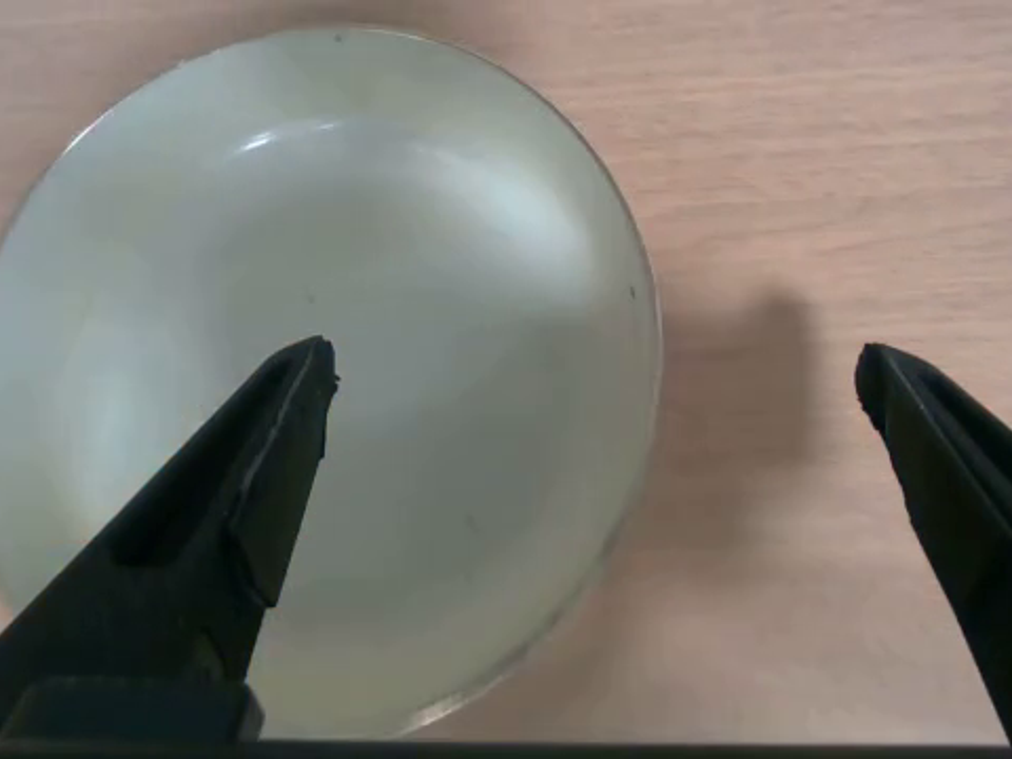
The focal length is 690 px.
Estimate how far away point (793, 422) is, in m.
0.155
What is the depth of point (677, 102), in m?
0.180
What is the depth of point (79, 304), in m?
0.170
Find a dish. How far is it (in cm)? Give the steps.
Position in the image: (363, 251)
Edges: (16, 220), (623, 518)
Size in pixels = √((623 − 16)² + (518 − 220)²) = 676 px
Real size ≈ 16.3 cm
Distance from the camera = focal length × real size / size in pixels = 690 × 16.3 / 676 = 16.6 cm
